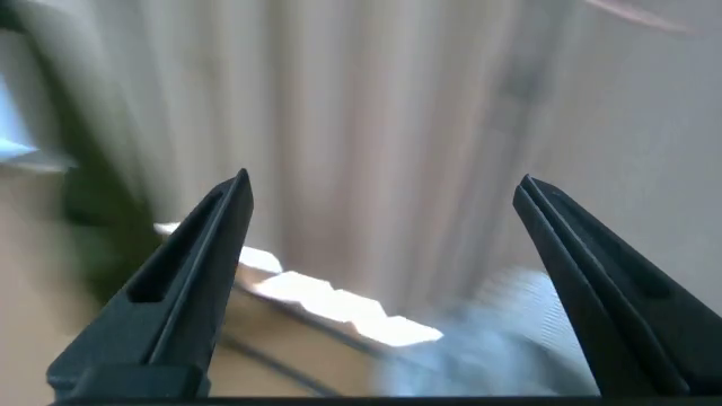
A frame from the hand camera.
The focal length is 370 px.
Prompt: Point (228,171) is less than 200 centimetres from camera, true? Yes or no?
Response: Yes.

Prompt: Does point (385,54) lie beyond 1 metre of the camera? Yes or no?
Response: No.

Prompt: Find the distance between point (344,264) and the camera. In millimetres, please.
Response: ~994 millimetres.

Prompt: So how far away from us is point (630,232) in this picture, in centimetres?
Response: ~67.6 centimetres.

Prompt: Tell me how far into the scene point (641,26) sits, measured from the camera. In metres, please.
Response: ~0.507 metres.

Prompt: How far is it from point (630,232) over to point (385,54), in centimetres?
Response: ~55.9 centimetres.

